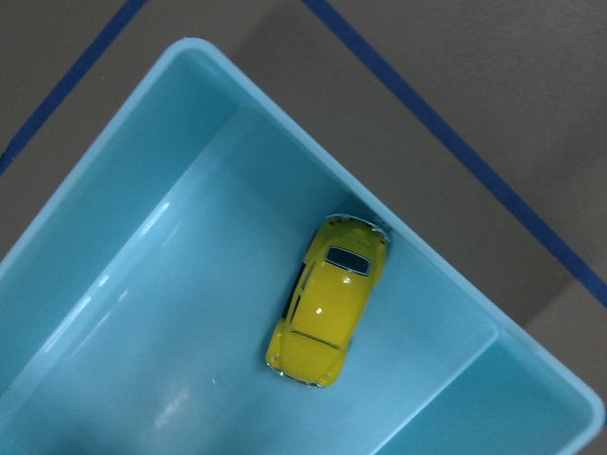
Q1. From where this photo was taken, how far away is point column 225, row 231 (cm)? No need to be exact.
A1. 30 cm

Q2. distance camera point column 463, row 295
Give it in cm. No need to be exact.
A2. 29 cm

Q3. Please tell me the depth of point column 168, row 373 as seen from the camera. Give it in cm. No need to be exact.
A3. 31 cm

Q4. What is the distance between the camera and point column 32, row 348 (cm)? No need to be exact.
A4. 30 cm

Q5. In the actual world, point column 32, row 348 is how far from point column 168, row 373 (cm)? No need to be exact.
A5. 9 cm

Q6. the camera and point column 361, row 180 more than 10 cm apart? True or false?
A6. true

